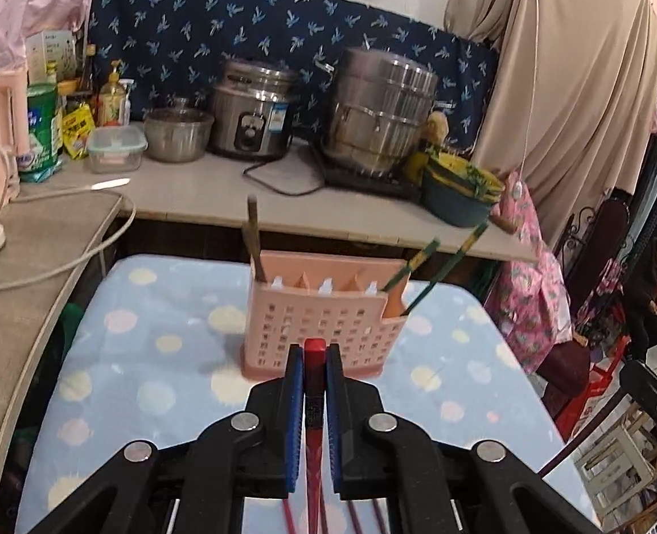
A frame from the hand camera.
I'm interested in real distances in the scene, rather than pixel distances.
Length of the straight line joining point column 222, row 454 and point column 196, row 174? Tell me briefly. Around 802 millimetres.
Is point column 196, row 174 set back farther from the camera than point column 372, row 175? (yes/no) No.
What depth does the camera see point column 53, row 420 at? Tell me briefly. Estimated at 264 millimetres.
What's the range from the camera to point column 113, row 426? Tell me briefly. It's about 291 millimetres away.
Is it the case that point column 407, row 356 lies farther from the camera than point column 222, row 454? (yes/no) Yes.
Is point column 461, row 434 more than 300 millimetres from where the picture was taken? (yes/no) Yes.
